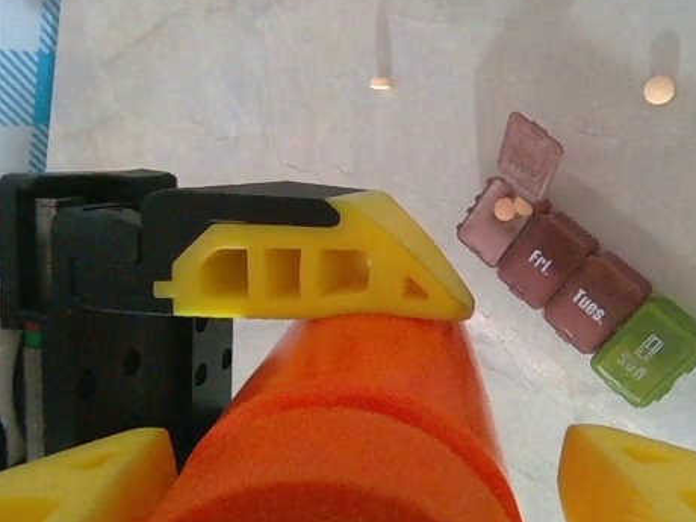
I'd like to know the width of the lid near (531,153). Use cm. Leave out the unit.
2.6

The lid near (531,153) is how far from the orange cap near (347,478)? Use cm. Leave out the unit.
20.9

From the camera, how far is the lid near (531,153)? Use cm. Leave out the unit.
24.8

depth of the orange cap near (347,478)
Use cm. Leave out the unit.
6.1

